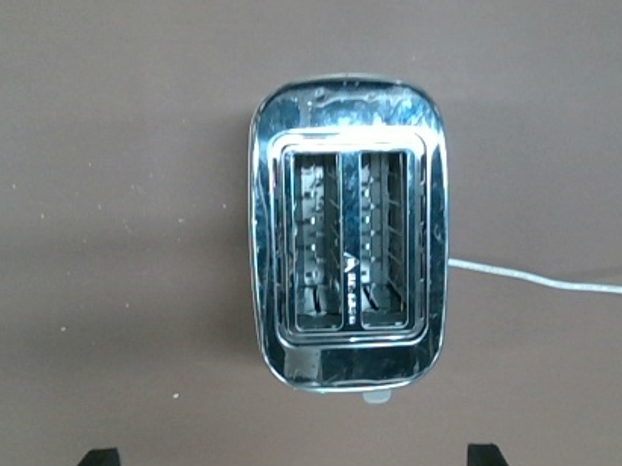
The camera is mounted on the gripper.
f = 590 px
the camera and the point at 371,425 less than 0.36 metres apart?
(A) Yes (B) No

B

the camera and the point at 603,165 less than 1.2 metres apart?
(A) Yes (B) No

A

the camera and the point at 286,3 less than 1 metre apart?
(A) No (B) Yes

B

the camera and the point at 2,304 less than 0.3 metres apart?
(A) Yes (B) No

B

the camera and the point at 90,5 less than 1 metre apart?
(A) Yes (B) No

A

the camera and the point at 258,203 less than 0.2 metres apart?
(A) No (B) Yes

A

